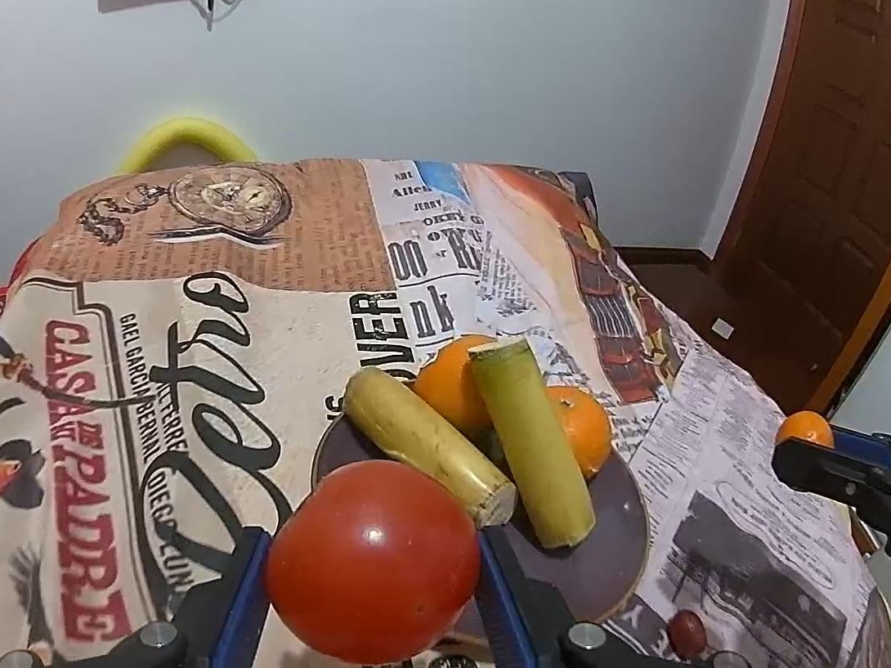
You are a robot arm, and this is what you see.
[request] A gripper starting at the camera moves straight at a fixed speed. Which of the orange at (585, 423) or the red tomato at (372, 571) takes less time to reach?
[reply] the red tomato
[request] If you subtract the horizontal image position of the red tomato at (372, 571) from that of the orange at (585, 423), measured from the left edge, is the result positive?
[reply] yes
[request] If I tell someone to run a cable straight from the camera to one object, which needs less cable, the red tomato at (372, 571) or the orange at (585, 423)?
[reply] the red tomato
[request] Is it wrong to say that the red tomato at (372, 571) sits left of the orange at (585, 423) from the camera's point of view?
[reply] no
